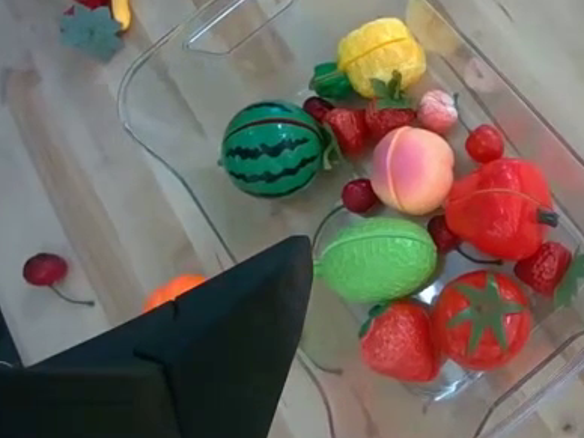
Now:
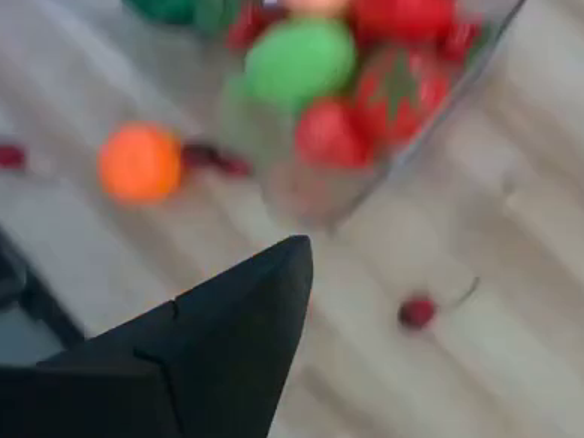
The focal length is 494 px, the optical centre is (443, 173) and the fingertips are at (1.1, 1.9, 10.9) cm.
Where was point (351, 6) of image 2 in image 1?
[443, 209]
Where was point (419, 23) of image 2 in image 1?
[511, 249]
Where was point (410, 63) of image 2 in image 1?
[496, 290]
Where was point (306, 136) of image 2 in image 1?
[377, 340]
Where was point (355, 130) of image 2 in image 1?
[429, 347]
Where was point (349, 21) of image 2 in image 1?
[438, 219]
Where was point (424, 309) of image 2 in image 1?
out of view
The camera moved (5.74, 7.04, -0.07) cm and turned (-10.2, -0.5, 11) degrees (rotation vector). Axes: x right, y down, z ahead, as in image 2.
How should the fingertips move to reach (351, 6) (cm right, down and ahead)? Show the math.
Match in image 1: (443, 209)
Lens distortion: small
Without the rotation = (443, 209) rotated by (10.2, 0.5, -11) degrees = (446, 120)
Parallax in y = 120 - 6 = 114 px
Pixels from centre = 120 - 173 = -53 px
Depth = (focal length * move down - pixels from centre * move ahead) / parallax = (494 * 7.04 - (-53) * (-0.07)) / 114 = (3477.76 - 3.71) / 114 = 3474.05 / 114 = 30.5 cm
Right of the camera = (x - centre x) * depth / focal length = (351 - 443) * 30.5 / 494 = -5.7 cm
Down from the camera = (y - centre y) * depth / focal length = (6 - 173) * 30.5 / 494 = -10.3 cm
Offset = (right, down, depth) - fingertips = (-5.7, -10.3, 30.5) - (1.1, 1.9, 10.9) = (-6.8, -12.2, 19.6) cm
Would the fingertips close on that exact spot? no
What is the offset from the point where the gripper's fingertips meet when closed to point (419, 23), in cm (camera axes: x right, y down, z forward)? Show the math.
Match in image 1: (511, 249)
Lens distortion: small
Without the rotation = (511, 249) rotated by (10.2, 0.5, -11) degrees = (520, 146)
Parallax in y = 146 - 23 = 123 px
Pixels from centre = 146 - 173 = -27 px
Depth = (focal length * move down - pixels from centre * move ahead) / parallax = (494 * 7.04 - (-27) * (-0.07)) / 123 = (3477.76 - 1.89) / 123 = 3475.87 / 123 = 28.3 cm
Right of the camera = (x - centre x) * depth / focal length = (419 - 443) * 28.3 / 494 = -1.4 cm
Down from the camera = (y - centre y) * depth / focal length = (23 - 173) * 28.3 / 494 = -8.6 cm
Offset = (right, down, depth) - fingertips = (-1.4, -8.6, 28.3) - (1.1, 1.9, 10.9) = (-2.5, -10.5, 17.4) cm
Would the fingertips close on that exact spot? no
